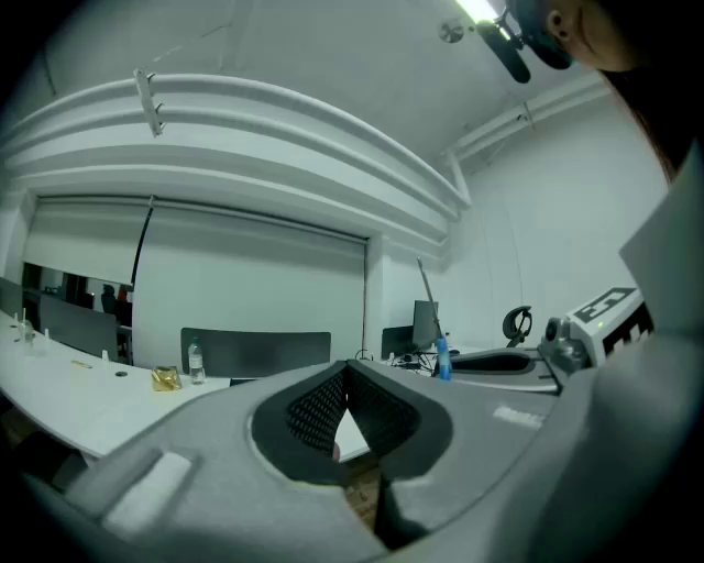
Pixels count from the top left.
1. Report the point-to-point distance between the surface at 319,140 and the surface at 376,178. Use centimetres. Answer in a sentence.
The actual distance between the surface at 319,140 and the surface at 376,178 is close to 72.7 cm.
2. How far from the surface at 342,163 is the surface at 325,416 (centimetres)? Answer in a sentence.
Measured in 3D, the distance from the surface at 325,416 to the surface at 342,163 is 150.7 cm.
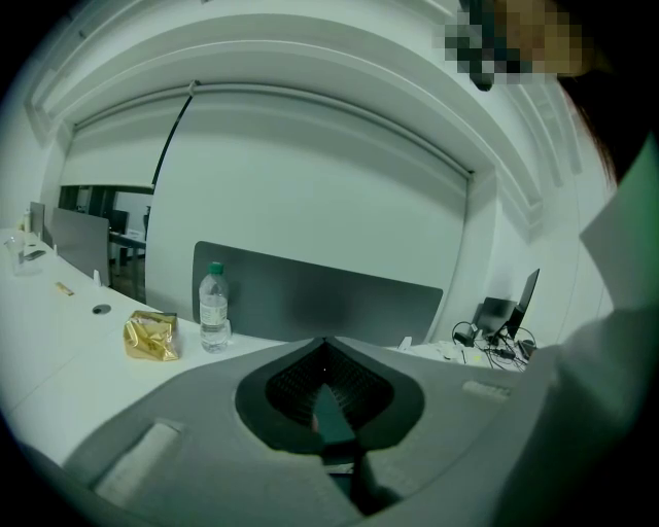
3. Report the point-to-point distance between the surface at 423,322 and the surface at 444,306. Use centimetres. Answer in a sentence.
The actual distance between the surface at 423,322 and the surface at 444,306 is close to 53.7 cm.
4. How far from the surface at 378,167 is the surface at 360,314 (centimetres)? Answer in a sentence.
Measured in 3D, the distance from the surface at 360,314 to the surface at 378,167 is 67.3 cm.
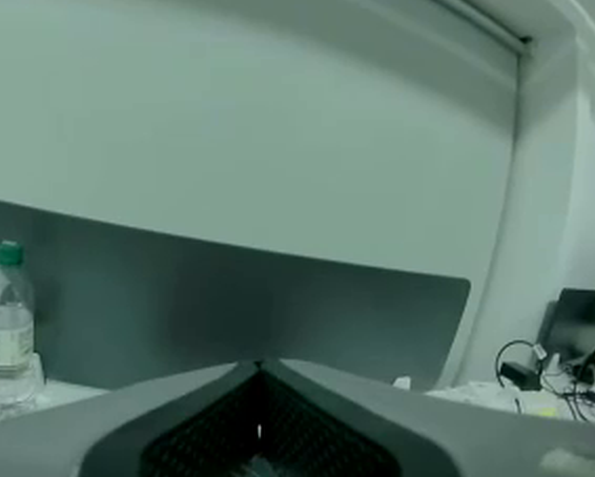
5. Report the point-to-point distance between the surface at 310,234 and the surface at 276,406. Use centimetres. Answer in a sentence.
The actual distance between the surface at 310,234 and the surface at 276,406 is close to 65.1 cm.
6. How far from the surface at 480,400 is the surface at 495,43 (centimetres)? Answer in a sentence.
Measured in 3D, the distance from the surface at 495,43 to the surface at 480,400 is 104.9 cm.
